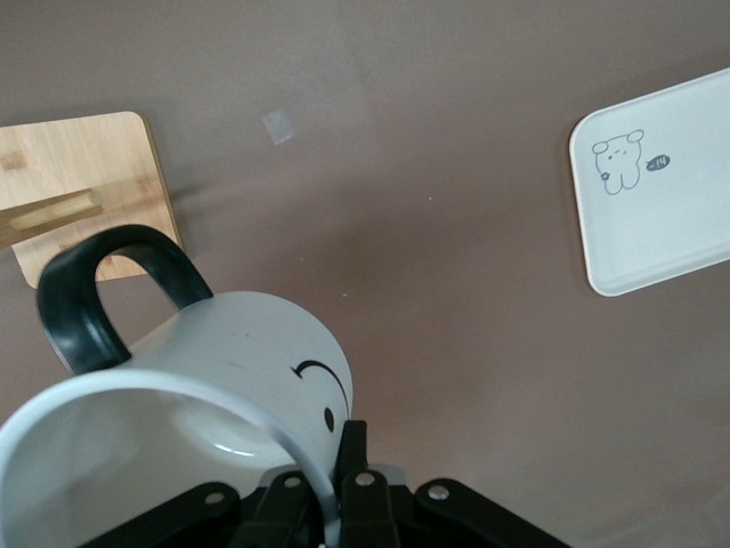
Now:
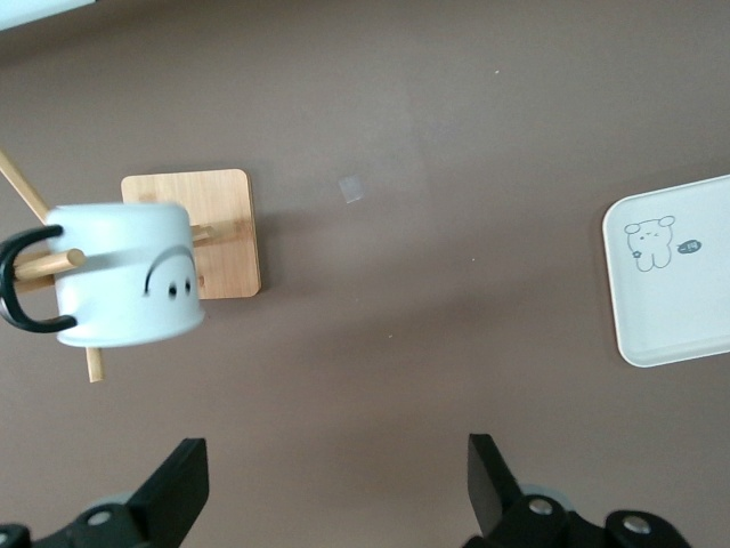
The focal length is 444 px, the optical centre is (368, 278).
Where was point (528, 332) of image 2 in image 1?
[495, 273]
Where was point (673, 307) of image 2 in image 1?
[642, 230]
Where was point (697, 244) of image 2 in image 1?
[666, 160]
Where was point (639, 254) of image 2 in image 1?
[607, 175]
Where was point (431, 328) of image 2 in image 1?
[390, 280]
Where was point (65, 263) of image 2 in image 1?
out of view
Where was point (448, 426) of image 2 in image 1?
[417, 382]
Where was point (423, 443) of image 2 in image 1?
[392, 404]
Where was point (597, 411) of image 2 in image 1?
[568, 346]
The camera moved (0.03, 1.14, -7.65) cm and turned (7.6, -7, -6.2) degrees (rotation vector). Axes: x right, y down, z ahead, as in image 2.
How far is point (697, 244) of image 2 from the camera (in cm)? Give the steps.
Match in image 1: (666, 160)
Lens distortion: small
With the camera's turn undone = (666, 160) rotated by (-7.6, 7, 6.2) degrees = (753, 251)
Disparity in x = 753 - 697 = 56 px
Pixels from centre = 753 - 368 = 385 px
Depth = (focal length * move right - pixels from centre * move ahead) / disparity = (444 * 0.03 - 385 * (-7.65)) / 56 = (13.32 - (-2945.25)) / 56 = 2958.57 / 56 = 52.8 cm
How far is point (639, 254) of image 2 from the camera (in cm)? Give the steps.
Match in image 1: (607, 175)
Lens distortion: small
With the camera's turn undone = (607, 175) rotated by (-7.6, 7, 6.2) degrees = (684, 261)
Disparity in x = 684 - 639 = 45 px
Pixels from centre = 684 - 368 = 316 px
Depth = (focal length * move right - pixels from centre * move ahead) / disparity = (444 * 0.03 - 316 * (-7.65)) / 45 = (13.32 - (-2417.4)) / 45 = 2430.72 / 45 = 54.0 cm
